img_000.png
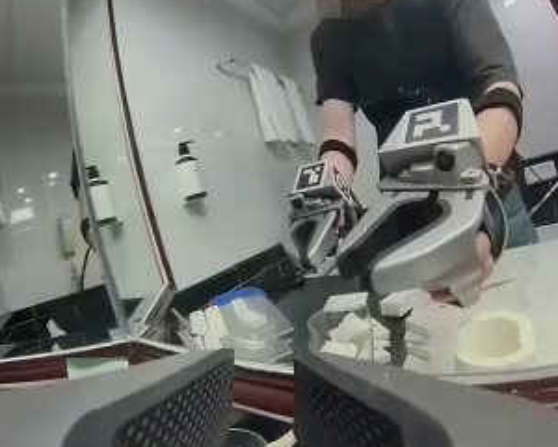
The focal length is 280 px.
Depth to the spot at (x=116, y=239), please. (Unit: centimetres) That's 61.3 centimeters.
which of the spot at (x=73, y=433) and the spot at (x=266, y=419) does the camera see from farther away The farther one is the spot at (x=266, y=419).
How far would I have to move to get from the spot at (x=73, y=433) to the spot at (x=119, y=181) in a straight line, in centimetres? Estimated: 69.8 centimeters.
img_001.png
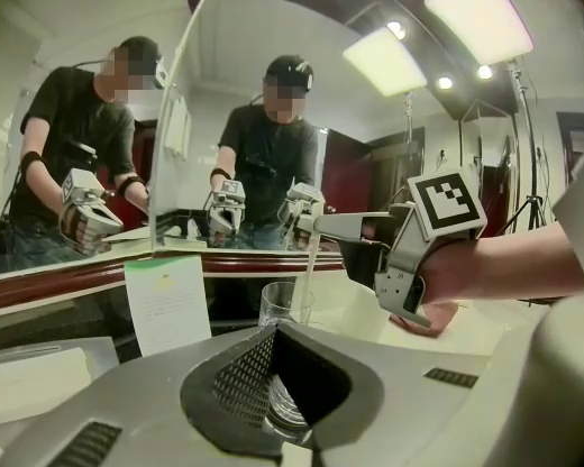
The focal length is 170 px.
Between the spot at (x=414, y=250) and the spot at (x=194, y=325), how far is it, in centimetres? About 26.1 centimeters, straight-line.
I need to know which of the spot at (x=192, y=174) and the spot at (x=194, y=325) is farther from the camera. The spot at (x=192, y=174) is further away.
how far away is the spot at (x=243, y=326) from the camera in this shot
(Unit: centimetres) Estimated at 26.5 centimeters.
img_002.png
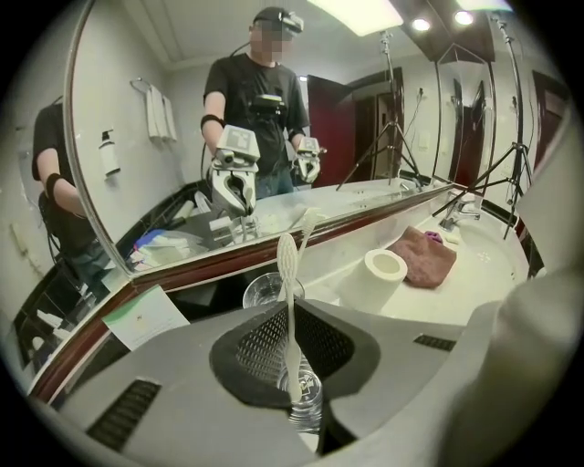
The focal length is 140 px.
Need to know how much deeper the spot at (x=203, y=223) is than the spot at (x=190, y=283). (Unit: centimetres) Estimated 38.8 centimeters.
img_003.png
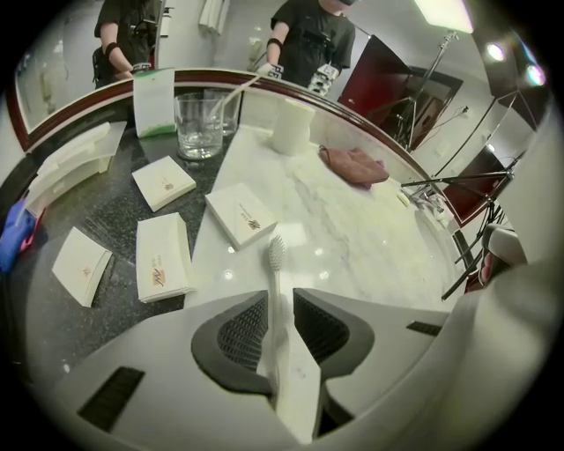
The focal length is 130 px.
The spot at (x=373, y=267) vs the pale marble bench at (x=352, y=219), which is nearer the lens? That would be the spot at (x=373, y=267).
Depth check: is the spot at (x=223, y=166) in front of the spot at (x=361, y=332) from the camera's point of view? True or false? false
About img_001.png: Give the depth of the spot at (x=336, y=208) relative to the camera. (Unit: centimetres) It's roughly 186.8 centimeters from the lens.
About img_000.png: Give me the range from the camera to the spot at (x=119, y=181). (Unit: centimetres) Its depth is about 63.0 centimeters.
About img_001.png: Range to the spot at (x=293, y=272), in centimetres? About 29.1 centimeters.
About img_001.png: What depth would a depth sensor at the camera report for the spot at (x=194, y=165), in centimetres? 134.6 centimeters or so.
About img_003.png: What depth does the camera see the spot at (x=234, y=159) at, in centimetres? I'd say 21.2 centimeters.
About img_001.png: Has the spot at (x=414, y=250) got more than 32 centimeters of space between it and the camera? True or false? false
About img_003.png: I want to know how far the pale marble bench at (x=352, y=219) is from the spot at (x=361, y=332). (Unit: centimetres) My estimate is 20.6 centimeters.
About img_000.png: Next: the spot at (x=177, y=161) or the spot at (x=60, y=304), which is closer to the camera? Closer: the spot at (x=177, y=161)
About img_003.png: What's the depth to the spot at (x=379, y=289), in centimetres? 15.0 centimeters from the camera.
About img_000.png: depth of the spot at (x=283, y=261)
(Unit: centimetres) About 111.4 centimeters.
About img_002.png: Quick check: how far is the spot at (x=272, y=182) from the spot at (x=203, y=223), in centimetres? They're about 44.4 centimeters apart.
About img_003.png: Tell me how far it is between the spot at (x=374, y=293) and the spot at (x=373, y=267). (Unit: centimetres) Close to 4.0 centimeters.
